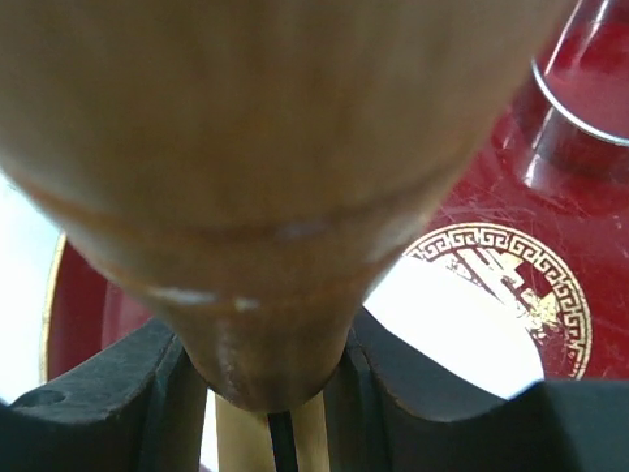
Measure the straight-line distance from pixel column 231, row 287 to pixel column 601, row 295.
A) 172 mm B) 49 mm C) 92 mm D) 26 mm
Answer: A
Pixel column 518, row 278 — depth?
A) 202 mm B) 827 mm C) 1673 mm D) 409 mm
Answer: A
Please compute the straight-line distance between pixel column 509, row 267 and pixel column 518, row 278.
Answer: 5 mm
